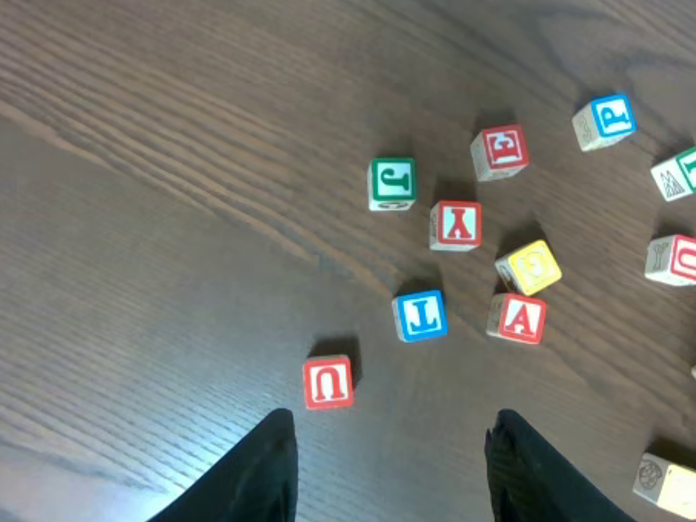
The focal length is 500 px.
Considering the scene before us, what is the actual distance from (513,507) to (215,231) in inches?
12.37

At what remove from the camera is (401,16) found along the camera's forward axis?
0.38 m

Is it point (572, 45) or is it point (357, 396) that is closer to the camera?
point (357, 396)

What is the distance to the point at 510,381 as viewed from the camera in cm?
35.6

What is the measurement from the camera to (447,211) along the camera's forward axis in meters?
0.34

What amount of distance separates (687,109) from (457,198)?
0.691 feet

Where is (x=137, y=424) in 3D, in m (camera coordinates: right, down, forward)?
(-0.140, 0.110, 0.346)

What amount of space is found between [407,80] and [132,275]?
0.803 feet

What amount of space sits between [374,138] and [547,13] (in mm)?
179

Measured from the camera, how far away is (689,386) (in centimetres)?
35.9

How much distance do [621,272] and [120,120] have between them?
387 millimetres

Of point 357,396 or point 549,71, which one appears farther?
point 549,71

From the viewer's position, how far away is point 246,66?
376mm

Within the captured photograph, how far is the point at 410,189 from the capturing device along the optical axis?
33.8cm

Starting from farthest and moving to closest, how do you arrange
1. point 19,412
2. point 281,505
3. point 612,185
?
point 612,185, point 19,412, point 281,505

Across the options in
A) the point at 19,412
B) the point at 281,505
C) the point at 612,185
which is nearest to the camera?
the point at 281,505

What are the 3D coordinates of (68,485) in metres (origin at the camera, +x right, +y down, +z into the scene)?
(-0.183, 0.148, 0.341)

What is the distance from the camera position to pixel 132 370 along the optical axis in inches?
13.77

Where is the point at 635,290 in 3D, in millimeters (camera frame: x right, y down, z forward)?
(221, 23, 366)

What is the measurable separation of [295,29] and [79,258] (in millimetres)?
227

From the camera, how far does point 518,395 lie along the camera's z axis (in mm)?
355

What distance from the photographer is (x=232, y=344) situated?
35.3 centimetres

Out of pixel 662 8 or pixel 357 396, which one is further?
pixel 662 8
